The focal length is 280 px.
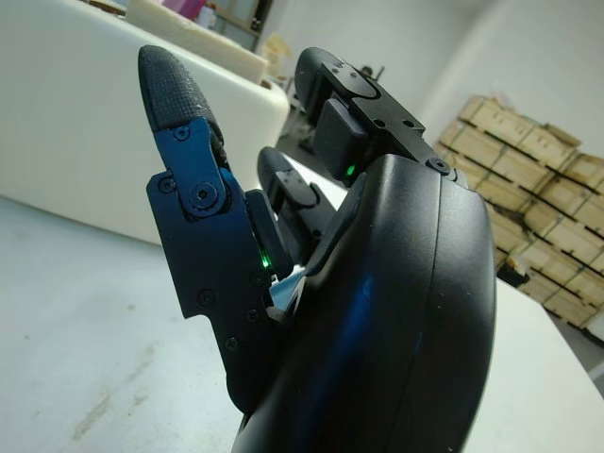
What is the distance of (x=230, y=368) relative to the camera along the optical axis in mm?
67

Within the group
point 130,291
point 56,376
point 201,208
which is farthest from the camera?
point 130,291

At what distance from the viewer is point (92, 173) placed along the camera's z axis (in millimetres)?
235

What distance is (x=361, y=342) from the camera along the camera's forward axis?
0.170 ft

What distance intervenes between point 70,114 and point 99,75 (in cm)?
4.0

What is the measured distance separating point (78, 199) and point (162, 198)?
0.773 feet

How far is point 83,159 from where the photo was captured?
0.228m

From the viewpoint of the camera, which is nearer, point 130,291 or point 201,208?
point 201,208

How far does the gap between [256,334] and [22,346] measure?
7.75 inches

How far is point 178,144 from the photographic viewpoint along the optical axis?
0.230 ft

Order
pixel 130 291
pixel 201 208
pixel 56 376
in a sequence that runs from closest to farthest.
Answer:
1. pixel 201 208
2. pixel 56 376
3. pixel 130 291

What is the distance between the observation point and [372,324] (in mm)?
52

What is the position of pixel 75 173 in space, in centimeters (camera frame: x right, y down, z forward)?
(-18.1, -4.1, 23.4)

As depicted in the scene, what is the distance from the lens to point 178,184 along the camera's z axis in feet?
0.227

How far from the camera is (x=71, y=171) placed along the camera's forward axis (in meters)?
0.233

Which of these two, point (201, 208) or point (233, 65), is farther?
point (233, 65)

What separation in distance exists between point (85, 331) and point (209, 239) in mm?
190

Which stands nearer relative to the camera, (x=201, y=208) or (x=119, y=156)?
(x=201, y=208)

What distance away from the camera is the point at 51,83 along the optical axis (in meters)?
0.198

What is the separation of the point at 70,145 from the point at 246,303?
0.784ft

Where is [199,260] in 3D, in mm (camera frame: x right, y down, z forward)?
(-23, 9, 69)

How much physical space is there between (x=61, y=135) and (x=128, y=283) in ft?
0.416

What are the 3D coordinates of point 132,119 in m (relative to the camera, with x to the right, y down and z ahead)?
(-0.123, -0.079, 0.216)
